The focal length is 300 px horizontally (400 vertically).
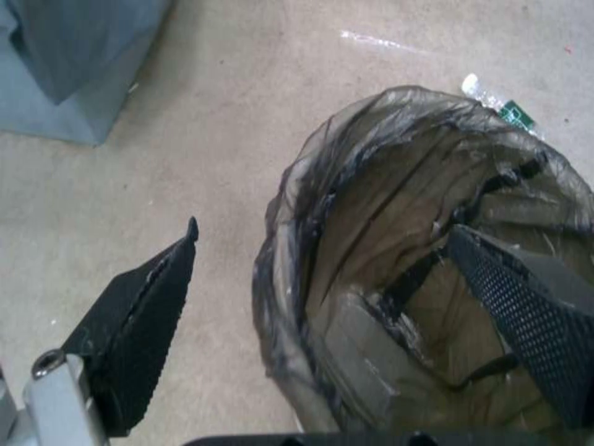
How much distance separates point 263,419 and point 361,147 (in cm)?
28.5

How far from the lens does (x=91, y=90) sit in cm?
45.3

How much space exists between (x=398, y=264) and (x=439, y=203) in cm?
11.4

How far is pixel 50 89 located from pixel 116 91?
0.151 metres

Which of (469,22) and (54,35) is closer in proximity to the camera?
(54,35)

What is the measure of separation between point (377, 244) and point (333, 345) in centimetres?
12.9

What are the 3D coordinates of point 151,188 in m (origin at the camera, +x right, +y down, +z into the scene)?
(-0.243, -0.048, 0.505)

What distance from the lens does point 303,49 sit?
69.2 centimetres

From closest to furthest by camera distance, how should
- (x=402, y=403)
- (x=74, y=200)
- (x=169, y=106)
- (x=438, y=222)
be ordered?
1. (x=438, y=222)
2. (x=402, y=403)
3. (x=74, y=200)
4. (x=169, y=106)

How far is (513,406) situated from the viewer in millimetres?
296

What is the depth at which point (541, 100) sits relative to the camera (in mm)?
702

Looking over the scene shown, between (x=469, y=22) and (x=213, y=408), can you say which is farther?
(x=469, y=22)

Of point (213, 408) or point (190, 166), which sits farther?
point (190, 166)

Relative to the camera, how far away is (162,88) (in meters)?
0.598

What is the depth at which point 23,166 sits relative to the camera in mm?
497

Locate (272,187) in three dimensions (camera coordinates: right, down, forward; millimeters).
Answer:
(-42, -52, 532)

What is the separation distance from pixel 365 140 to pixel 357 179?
0.146ft

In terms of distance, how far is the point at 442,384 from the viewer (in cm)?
40.1

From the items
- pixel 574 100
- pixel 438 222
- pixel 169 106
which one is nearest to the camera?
pixel 438 222

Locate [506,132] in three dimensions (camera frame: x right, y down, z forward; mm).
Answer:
(172, -58, 246)

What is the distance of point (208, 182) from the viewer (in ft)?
1.713

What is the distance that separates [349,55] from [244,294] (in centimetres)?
49.3

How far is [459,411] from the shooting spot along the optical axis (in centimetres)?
36.7
